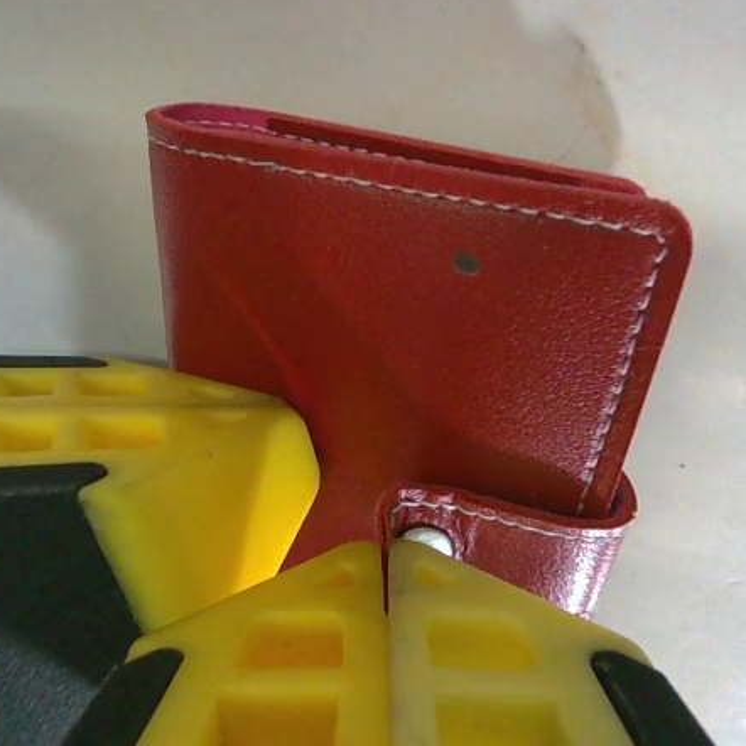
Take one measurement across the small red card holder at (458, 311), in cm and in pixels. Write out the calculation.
Real size ≈ 7.2 cm
Edge pixels: (165, 316), (639, 407)
Size in pixels = √((639 − 165)² + (407 − 316)²) = 483 px
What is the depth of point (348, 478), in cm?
10.2
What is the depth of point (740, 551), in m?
0.11
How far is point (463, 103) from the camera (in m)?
0.09
